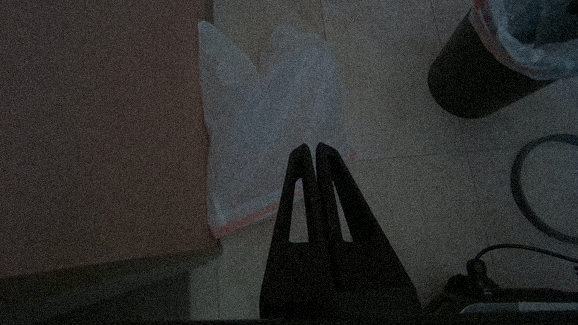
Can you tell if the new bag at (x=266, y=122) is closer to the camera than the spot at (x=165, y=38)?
no
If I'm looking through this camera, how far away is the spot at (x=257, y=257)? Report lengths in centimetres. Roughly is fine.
roughly 68 cm
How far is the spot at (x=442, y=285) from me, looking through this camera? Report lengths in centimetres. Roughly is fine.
roughly 64 cm
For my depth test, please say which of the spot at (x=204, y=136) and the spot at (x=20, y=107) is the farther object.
the spot at (x=204, y=136)
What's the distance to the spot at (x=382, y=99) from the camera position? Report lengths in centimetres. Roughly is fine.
roughly 74 cm
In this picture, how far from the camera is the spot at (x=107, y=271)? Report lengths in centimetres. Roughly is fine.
roughly 28 cm
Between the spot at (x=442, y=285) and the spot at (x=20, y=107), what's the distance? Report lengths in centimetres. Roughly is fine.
roughly 75 cm
